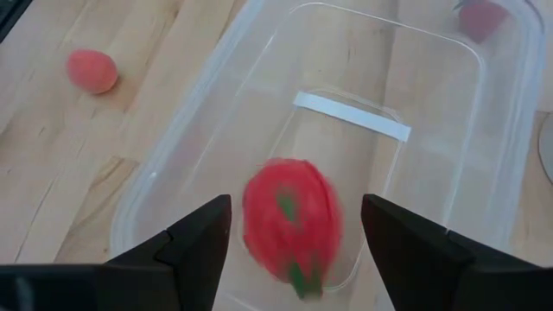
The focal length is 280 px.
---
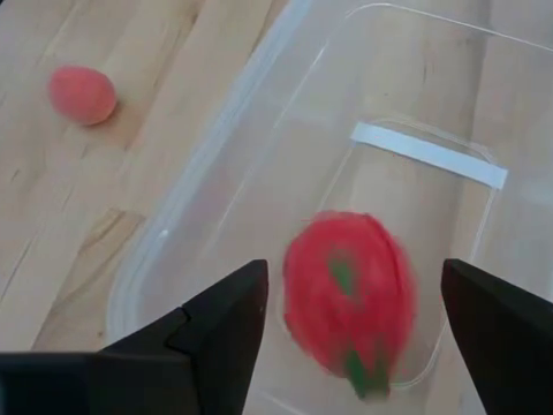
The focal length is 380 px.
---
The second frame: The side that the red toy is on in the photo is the left.
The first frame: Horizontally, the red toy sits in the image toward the left.
